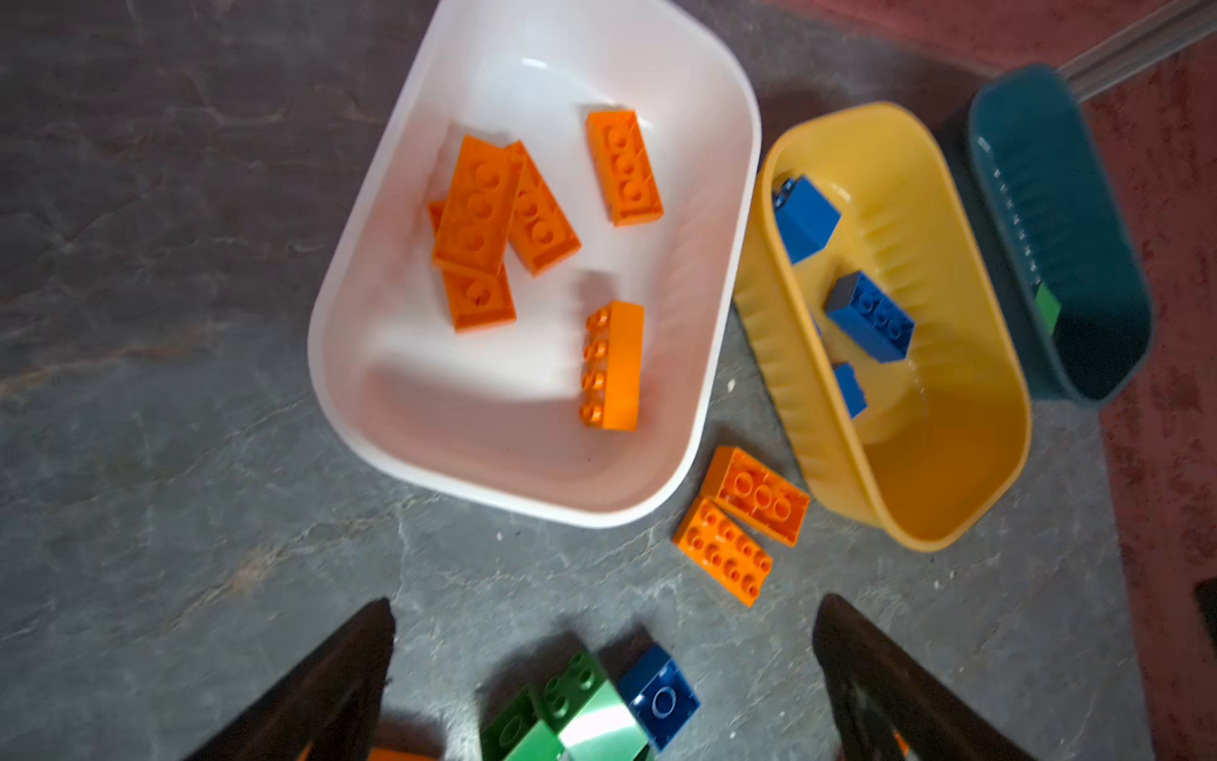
Choose which is longer in real life, the orange lego @ (615, 136) or the yellow container @ (910, 468).
Answer:
yellow container
Which way does the blue lego @ (859, 307) have to go in the picture to reach the yellow container @ (910, 468)? Up or down?
Answer:
down
Is the blue lego @ (859, 307) wider than 3.2 inches across?
Answer:
nope
